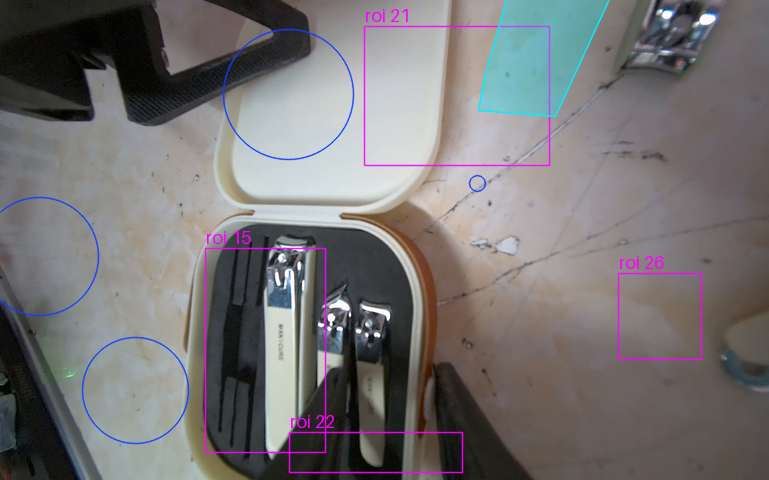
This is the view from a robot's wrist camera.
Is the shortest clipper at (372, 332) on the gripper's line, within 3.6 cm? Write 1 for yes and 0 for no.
1

